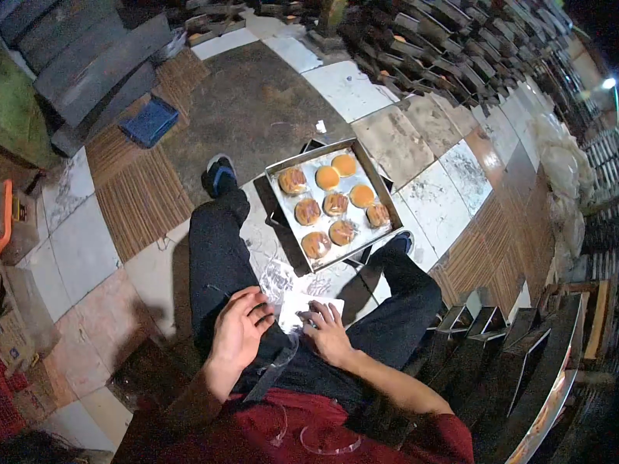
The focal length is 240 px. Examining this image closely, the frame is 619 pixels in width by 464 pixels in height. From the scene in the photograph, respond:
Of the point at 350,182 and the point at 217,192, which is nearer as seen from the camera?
the point at 217,192

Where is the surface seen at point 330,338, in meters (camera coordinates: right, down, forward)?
(0.045, 0.204, 0.425)

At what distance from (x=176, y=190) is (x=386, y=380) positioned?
94.6 centimetres

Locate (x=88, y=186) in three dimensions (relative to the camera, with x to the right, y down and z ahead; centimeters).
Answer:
(-101.6, -22.0, 72.5)

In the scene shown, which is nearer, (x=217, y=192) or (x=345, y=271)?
(x=217, y=192)

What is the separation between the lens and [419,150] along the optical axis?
1.136m

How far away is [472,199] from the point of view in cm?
116.9

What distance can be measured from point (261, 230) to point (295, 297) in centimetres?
41.8

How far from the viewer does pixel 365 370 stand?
0.388 metres

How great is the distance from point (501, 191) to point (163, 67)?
2.290 m

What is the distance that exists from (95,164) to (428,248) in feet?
5.449

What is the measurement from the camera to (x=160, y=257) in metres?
0.779

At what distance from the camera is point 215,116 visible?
0.935 meters

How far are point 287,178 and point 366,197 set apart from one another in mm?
317

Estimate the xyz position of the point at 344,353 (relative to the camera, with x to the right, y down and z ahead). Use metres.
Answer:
(0.073, 0.232, 0.410)

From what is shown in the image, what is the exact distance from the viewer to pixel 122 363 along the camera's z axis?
1.979 ft

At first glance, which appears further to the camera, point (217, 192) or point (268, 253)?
point (268, 253)

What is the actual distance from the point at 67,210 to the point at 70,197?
2.55 inches

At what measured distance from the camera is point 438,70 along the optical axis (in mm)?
991

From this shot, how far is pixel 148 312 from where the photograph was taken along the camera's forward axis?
705mm

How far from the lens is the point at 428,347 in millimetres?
567
